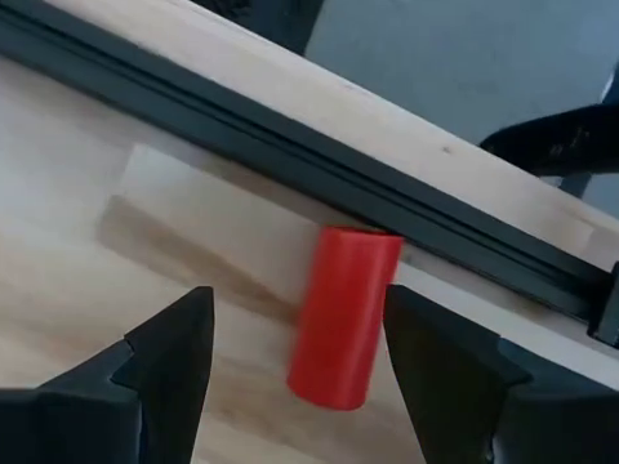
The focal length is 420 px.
Find the gripper displacement, left-right and up-down in the camera view, that aligns it with the dark rail. Use centimeters.
0.8 centimeters left, then 3.7 centimeters up.
What two moves in the plane at right angles to the fingers would put the TCP in line with the red block (centimeters)?
1.9 centimeters right, then 2.0 centimeters down.
